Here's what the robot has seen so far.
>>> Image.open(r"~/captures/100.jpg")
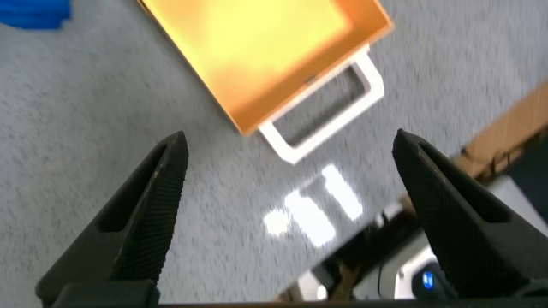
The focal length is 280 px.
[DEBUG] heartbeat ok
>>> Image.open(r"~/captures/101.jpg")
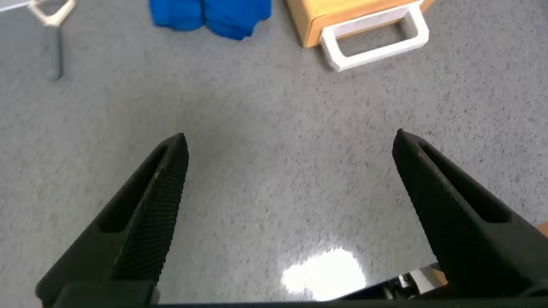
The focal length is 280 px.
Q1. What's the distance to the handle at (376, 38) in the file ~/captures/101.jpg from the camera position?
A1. 17.0 inches

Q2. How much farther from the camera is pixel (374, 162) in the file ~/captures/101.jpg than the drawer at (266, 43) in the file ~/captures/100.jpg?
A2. 2.8 inches

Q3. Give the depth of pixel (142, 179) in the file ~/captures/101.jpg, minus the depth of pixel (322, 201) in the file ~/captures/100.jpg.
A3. -10.0 inches

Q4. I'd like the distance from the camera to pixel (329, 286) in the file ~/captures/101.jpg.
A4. 14.6 inches

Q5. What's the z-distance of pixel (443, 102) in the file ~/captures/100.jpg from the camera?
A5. 14.2 inches

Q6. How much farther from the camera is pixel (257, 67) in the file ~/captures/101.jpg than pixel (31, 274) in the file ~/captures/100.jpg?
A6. 4.6 inches

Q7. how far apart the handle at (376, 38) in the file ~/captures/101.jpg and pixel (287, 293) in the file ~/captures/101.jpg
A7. 15.7 inches

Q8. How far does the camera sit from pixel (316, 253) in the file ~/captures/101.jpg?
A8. 14.9 inches

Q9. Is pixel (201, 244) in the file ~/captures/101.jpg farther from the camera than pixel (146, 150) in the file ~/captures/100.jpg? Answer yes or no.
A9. Yes

